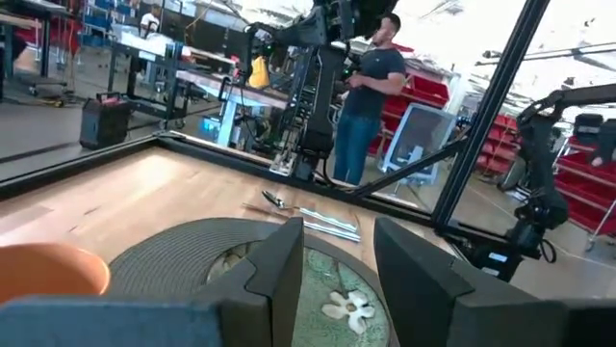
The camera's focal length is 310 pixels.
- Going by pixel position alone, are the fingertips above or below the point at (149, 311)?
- above
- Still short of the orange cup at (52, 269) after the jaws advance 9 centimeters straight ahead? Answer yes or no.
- no
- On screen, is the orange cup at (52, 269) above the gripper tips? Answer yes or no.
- no
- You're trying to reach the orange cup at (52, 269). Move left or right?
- left
